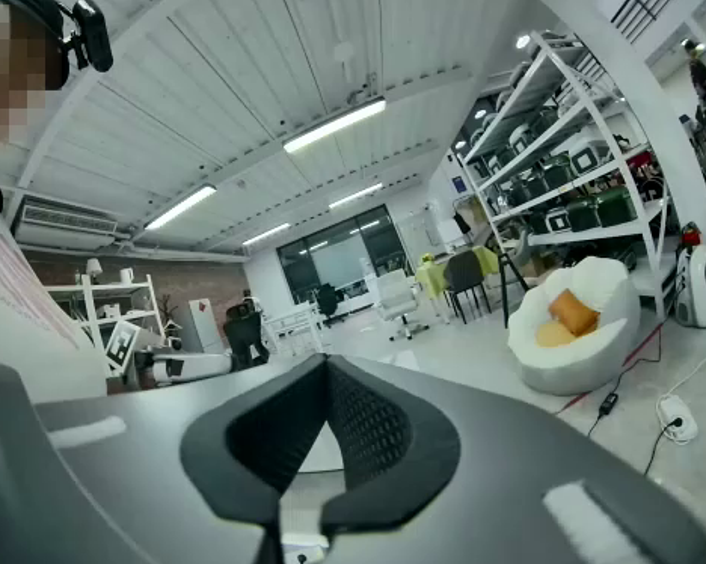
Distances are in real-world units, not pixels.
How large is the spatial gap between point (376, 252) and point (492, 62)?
3881 mm

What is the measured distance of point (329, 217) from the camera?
15.854ft

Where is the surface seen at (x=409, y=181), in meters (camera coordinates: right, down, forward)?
(1.325, -2.247, 4.828)

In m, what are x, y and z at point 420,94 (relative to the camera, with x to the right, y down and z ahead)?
(0.850, -2.168, 2.112)

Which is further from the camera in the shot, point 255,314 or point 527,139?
point 255,314

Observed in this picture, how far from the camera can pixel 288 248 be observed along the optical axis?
4805mm

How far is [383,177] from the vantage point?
15.179 ft

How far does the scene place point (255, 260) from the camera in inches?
188.14

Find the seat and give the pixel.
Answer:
[578, 350]

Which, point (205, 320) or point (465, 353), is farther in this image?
point (205, 320)

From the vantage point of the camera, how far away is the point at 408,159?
13.122 ft

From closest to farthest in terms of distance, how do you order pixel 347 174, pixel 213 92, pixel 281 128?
1. pixel 213 92
2. pixel 281 128
3. pixel 347 174

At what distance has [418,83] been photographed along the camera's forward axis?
6.763 ft

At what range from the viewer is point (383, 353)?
2.758 metres

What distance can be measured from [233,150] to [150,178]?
3.582 ft

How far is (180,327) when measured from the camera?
10.556ft

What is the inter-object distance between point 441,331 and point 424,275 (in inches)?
28.10

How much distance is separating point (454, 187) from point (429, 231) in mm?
1524
